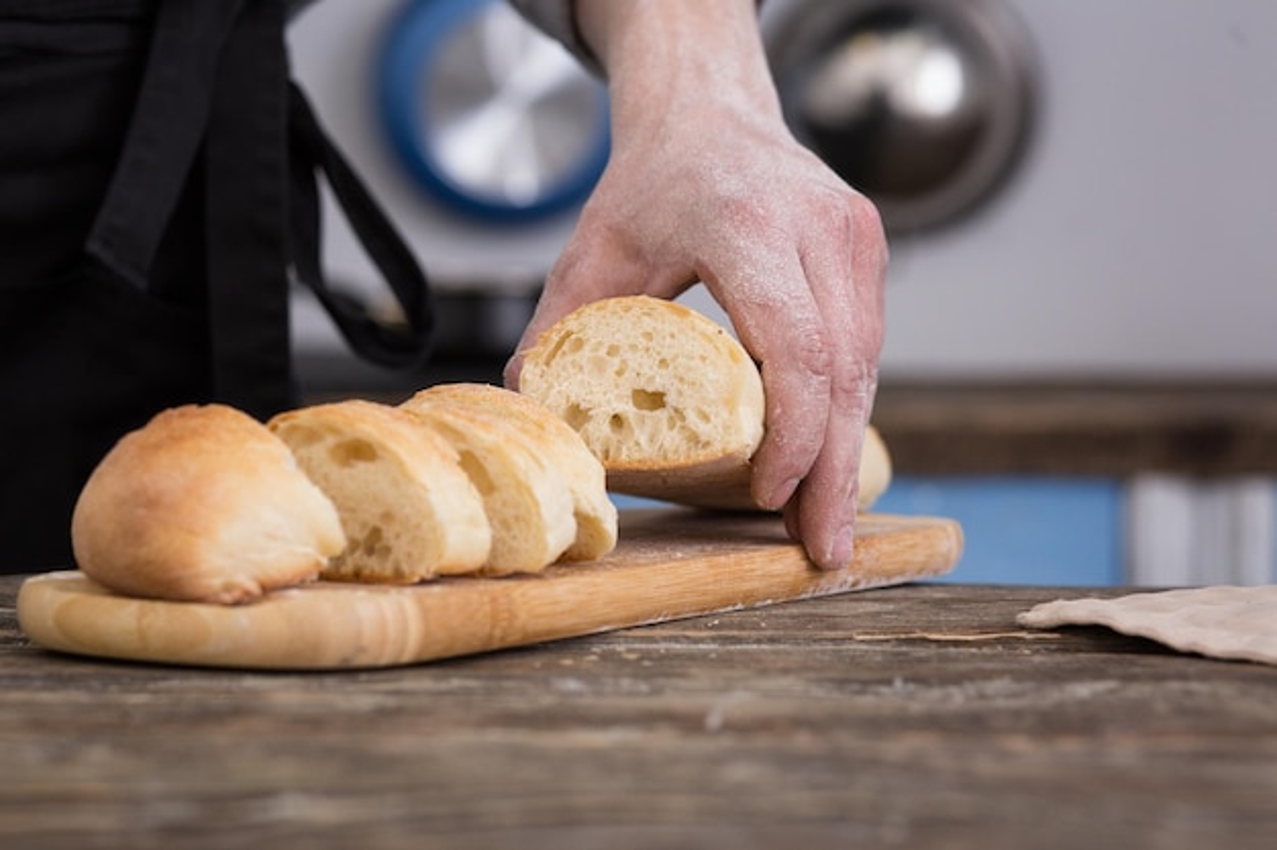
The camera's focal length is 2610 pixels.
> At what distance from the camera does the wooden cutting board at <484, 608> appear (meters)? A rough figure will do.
0.76 m
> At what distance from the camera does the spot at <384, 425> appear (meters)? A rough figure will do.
0.78 m
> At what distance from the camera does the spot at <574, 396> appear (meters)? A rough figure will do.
0.91 m
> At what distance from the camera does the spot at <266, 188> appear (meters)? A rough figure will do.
1.10 m
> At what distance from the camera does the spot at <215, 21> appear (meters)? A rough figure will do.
1.07 m
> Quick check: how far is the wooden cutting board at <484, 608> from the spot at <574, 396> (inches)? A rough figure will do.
6 in
